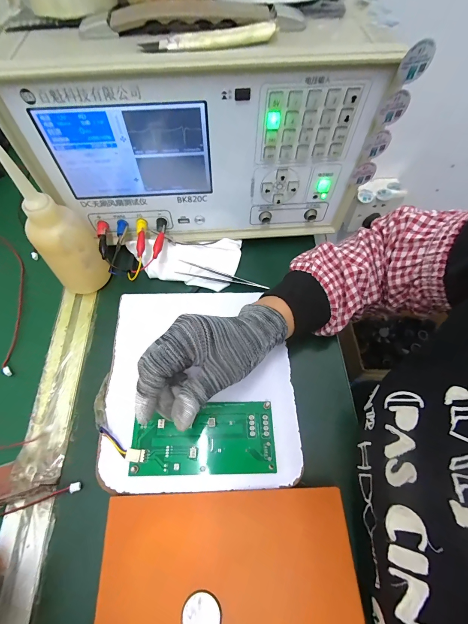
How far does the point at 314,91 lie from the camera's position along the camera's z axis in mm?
262

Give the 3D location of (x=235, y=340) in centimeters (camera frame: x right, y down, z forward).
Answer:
(0.1, 2.6, 23.1)

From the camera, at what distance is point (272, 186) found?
335 mm

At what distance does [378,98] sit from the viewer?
0.859ft

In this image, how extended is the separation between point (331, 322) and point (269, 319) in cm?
7.8

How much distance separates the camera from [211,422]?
256mm

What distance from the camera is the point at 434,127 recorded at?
0.484 meters

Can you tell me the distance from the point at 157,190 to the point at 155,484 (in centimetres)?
30.9

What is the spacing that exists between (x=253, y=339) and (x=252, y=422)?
88mm

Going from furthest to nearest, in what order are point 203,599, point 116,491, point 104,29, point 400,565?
point 104,29 > point 116,491 > point 203,599 > point 400,565

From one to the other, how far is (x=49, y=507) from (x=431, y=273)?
1.362 feet

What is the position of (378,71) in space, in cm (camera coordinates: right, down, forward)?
(11.7, -19.3, 24.6)

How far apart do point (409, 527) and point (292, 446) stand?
104 millimetres

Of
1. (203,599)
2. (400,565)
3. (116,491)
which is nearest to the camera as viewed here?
(400,565)

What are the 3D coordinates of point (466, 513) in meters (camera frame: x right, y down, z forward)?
(0.139, 0.122, 0.161)

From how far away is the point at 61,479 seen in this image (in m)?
0.249

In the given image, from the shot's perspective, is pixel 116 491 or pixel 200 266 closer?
pixel 116 491

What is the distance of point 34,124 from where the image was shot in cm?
26.3

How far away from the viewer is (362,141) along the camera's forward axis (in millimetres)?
298

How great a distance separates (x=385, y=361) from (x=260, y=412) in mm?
837

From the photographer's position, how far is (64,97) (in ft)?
0.813

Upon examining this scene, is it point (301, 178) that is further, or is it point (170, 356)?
point (301, 178)
